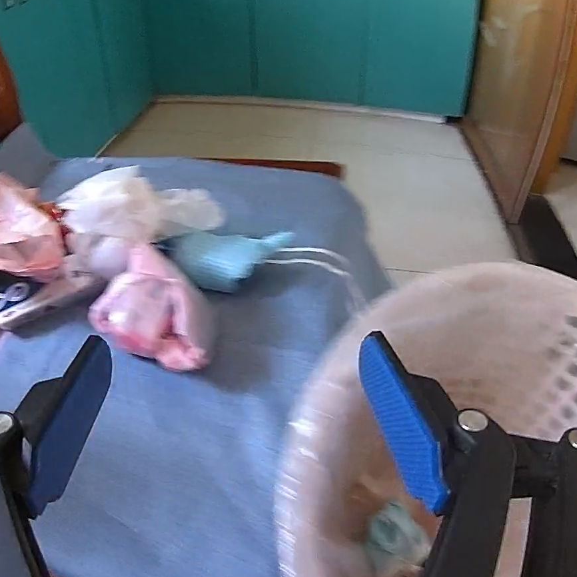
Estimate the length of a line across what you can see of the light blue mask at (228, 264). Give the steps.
Physical size ≈ 4.1 cm
Edge pixels: (228, 234), (228, 292)
Size in the image = 292 - 234 = 58 px
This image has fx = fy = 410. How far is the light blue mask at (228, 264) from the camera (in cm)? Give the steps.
Distance from the camera = focal length × physical size / size in the image = 410 × 4.1 / 58 = 29.0 cm
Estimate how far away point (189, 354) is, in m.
0.220
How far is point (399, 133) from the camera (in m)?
1.433
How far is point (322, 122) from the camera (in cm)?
150.1
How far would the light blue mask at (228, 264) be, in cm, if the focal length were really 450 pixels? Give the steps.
Distance from the camera = focal length × physical size / size in the image = 450 × 4.1 / 58 = 31.8 cm
